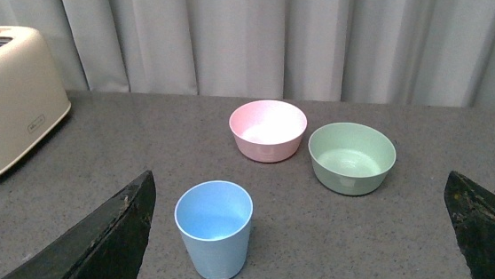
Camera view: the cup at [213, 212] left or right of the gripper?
Left.

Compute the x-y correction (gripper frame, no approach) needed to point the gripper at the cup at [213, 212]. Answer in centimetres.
Left 6.6 centimetres, down 24.0 centimetres.

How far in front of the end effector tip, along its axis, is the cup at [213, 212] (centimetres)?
20.7 centimetres.

